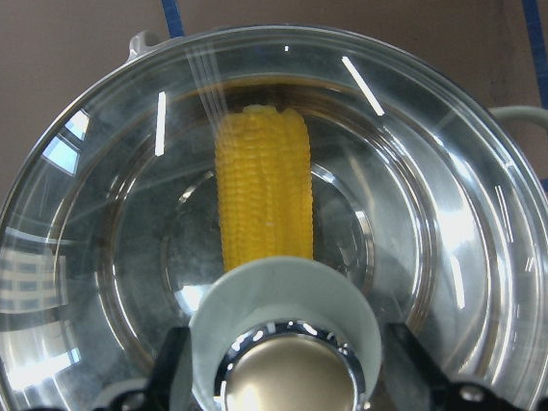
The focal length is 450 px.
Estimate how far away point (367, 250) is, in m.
0.285
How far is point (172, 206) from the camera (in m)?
0.275
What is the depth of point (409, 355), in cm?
12.8
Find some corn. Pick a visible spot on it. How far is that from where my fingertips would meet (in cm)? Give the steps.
Where the fingertips would meet: at (286, 344), depth ~ 16.0 cm
Corn: at (262, 141), depth ~ 22.1 cm
Forward = object depth - fingertip depth = 22.1 - 16.0 = 6.1 cm
Right of the fingertips ~ -0.8 cm
Down from the fingertips ~ -7.8 cm
Total distance = sqrt(forward**2 + right**2 + down**2) = sqrt(6.1**2 + (-0.8)**2 + (-7.8)**2) = 9.9 cm
